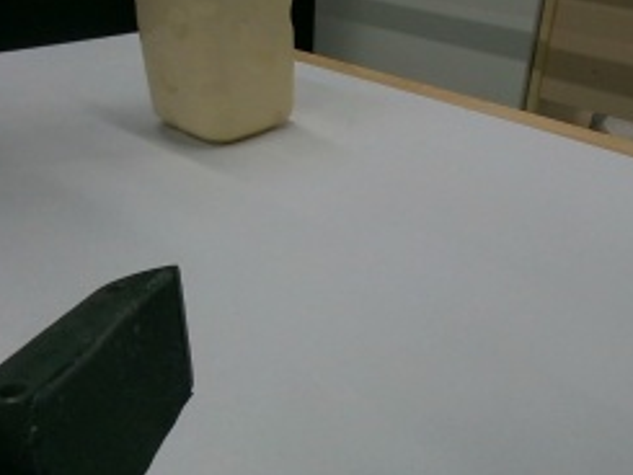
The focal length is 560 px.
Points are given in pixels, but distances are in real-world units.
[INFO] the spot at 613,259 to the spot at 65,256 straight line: 10.5 in
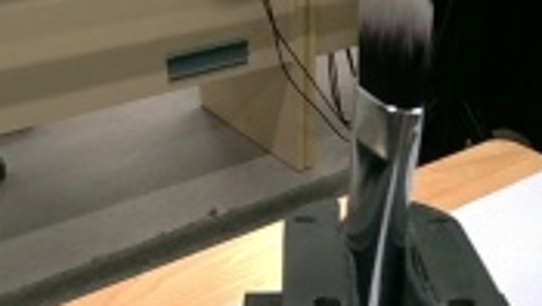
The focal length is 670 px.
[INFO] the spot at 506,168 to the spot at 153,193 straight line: 50.0 in
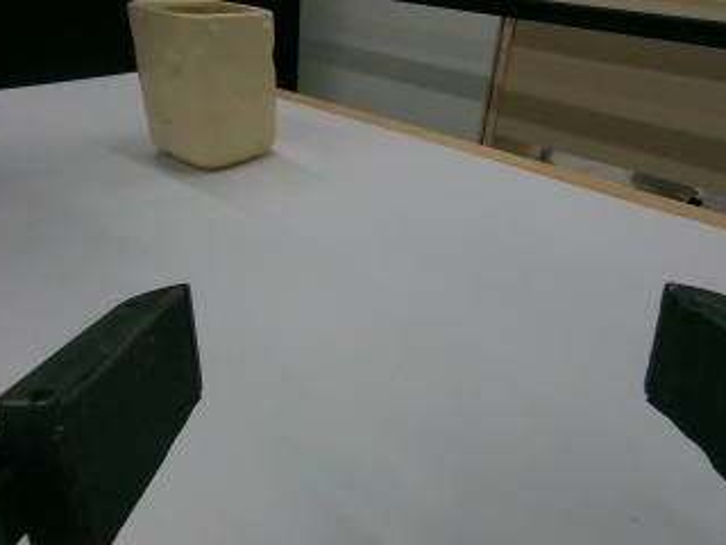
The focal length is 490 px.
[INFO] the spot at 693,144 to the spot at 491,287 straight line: 49.7 in
